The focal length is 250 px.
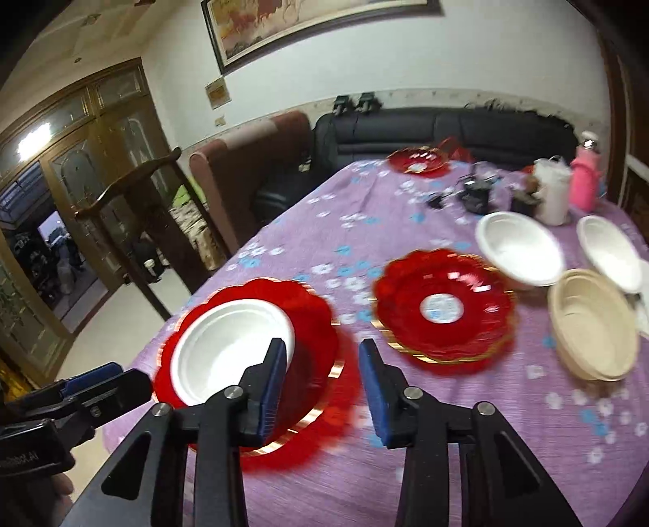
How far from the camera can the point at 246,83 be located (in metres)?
1.608

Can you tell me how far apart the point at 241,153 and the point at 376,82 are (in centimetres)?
102.8

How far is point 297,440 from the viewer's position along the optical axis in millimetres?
185

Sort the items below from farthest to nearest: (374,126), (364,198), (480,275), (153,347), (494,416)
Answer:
(374,126)
(364,198)
(153,347)
(480,275)
(494,416)

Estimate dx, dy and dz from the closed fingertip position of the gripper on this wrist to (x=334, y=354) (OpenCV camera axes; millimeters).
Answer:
(11, 25, 71)

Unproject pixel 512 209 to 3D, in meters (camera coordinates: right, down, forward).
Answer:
(0.331, -0.121, 0.324)

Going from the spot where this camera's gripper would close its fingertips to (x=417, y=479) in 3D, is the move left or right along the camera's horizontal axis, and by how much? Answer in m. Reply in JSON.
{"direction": "right", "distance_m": 0.022}

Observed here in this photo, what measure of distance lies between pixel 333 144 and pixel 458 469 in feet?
5.557

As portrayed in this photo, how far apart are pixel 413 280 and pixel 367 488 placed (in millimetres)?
235

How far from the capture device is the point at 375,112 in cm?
130.3

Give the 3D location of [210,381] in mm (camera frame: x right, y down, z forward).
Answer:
(-117, 108, 232)

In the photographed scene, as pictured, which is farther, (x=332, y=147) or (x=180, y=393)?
(x=332, y=147)

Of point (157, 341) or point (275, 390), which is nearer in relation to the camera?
point (275, 390)

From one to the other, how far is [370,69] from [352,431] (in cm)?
187.0

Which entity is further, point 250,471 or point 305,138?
point 305,138

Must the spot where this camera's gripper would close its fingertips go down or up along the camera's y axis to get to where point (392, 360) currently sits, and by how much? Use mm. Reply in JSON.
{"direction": "down", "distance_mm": 43}

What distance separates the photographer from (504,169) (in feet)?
3.301

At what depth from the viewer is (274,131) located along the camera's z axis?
4.573ft

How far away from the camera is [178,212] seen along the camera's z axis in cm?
214.5

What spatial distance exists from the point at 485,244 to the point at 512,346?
121 millimetres

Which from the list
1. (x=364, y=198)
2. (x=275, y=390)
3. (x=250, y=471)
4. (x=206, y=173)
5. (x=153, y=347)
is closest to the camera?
(x=275, y=390)

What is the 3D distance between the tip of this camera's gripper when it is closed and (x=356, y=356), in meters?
0.124

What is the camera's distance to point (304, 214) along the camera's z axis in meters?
0.484

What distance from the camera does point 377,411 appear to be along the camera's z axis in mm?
77

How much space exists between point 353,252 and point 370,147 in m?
1.284

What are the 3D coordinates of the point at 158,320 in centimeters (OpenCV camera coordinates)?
(-124.4, 31.7, 160.6)

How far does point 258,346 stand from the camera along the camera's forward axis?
0.839 ft
